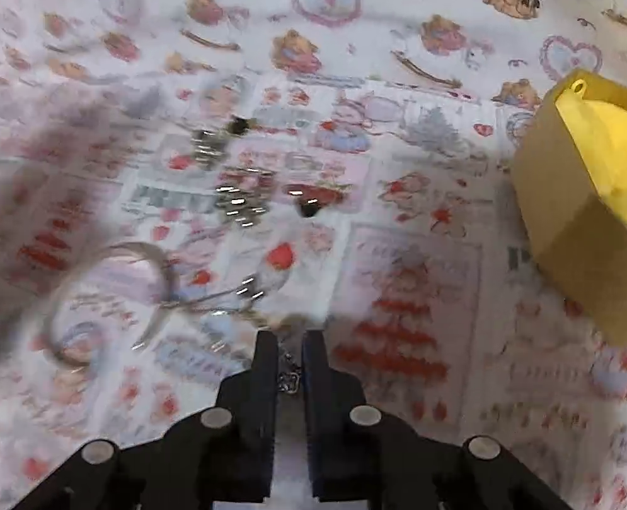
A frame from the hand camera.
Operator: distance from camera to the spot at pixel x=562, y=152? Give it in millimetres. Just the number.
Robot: 108
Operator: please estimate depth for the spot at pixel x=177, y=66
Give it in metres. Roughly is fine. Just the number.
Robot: 0.23
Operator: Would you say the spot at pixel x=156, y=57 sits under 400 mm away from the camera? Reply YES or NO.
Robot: YES.
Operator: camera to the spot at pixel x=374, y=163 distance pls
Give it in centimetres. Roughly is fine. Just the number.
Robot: 17
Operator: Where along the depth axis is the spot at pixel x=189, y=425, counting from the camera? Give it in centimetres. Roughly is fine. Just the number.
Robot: 7
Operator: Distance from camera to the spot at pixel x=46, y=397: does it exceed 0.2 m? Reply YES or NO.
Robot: NO.
